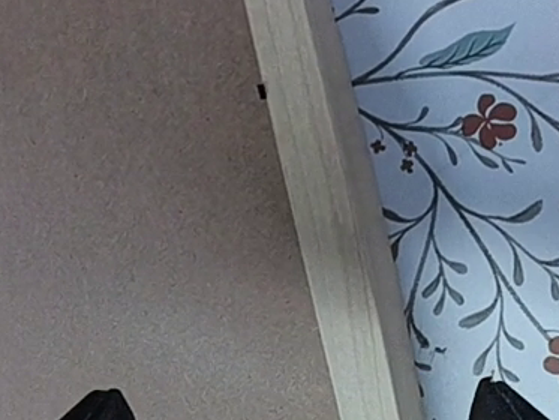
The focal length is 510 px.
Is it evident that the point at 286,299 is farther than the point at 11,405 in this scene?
No

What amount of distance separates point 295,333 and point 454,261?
0.169 ft

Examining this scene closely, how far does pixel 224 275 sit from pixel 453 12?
0.106m

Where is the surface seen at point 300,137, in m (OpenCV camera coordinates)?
(0.006, -0.020, 0.140)

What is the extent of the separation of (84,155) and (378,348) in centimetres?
12.2

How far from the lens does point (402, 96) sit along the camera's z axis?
0.147 m

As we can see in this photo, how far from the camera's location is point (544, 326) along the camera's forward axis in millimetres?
135

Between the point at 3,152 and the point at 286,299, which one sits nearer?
the point at 286,299

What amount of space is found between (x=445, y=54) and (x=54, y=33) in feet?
0.481

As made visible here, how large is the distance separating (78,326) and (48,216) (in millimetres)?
45

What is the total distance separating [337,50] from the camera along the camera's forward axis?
14.9cm

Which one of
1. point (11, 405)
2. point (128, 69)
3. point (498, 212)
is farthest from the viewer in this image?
point (11, 405)

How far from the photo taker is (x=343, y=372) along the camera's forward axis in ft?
0.463

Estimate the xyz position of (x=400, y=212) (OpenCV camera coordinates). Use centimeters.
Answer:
(3.6, 0.1, 15.1)

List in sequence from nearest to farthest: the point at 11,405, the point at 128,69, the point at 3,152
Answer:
the point at 128,69, the point at 3,152, the point at 11,405

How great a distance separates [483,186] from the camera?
139mm

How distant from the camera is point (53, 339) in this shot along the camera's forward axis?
0.658 feet

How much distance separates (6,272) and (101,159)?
85 mm

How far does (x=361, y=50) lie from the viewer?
0.151 meters

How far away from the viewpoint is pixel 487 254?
0.141 m

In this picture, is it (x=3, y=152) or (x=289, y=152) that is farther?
(x=3, y=152)

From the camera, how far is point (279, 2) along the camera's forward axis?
0.137 metres

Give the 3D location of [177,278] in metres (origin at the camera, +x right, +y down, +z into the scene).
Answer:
(-0.034, 0.023, 0.166)
